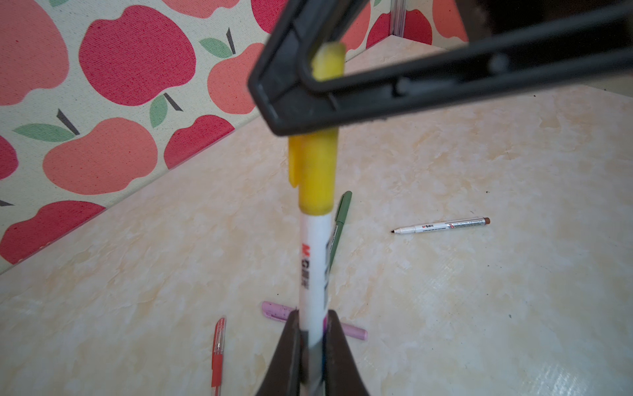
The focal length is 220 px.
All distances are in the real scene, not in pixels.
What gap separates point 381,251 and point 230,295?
0.227 meters

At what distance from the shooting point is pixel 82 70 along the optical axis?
382 mm

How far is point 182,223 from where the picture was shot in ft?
1.366

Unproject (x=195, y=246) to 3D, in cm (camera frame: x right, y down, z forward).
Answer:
(-20.1, 8.5, 38.3)

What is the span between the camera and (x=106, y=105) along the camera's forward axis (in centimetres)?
42.3

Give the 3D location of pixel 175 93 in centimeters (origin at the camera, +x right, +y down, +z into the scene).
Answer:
(-29.4, -20.1, 47.8)

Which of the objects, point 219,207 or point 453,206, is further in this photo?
point 219,207

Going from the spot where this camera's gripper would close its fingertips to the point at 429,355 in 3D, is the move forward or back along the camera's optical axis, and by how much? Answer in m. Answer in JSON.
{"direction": "forward", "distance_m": 0.151}

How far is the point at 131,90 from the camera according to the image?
43.4cm

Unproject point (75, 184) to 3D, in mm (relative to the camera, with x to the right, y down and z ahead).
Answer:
(-483, -17, 454)

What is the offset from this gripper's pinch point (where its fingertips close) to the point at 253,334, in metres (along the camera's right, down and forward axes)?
(-0.075, 0.121, 0.194)

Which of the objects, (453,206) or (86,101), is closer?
(453,206)

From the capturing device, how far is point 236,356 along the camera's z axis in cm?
27.8

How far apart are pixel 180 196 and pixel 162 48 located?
27.1 cm

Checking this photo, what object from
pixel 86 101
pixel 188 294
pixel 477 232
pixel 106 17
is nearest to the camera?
pixel 477 232

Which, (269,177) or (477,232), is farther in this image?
(269,177)

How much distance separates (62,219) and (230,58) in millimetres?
486

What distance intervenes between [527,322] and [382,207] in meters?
0.203

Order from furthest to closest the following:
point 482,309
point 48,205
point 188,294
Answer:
point 48,205, point 188,294, point 482,309

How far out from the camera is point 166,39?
1.402 ft

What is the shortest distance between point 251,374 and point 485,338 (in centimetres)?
27.0

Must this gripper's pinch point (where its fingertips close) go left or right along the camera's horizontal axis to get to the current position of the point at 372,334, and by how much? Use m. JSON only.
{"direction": "right", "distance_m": 0.073}

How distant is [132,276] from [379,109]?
47.4cm

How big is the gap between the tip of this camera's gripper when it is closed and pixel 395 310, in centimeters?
22.6

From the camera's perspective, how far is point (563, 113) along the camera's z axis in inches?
15.85

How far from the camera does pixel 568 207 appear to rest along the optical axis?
30.8cm

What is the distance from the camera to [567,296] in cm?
25.3
